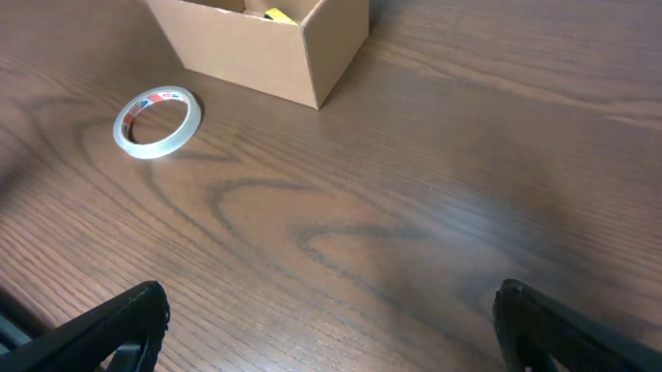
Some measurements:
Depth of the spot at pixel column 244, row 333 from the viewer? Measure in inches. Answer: ~10.0 inches.
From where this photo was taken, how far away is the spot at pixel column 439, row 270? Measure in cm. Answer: ~26.1 centimeters.
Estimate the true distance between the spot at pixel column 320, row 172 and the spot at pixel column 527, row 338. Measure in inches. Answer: ~9.8 inches.
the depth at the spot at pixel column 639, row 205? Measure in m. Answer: ~0.269 meters.
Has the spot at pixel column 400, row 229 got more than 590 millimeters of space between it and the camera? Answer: No.
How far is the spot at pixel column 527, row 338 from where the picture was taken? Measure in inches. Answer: ~3.2 inches.
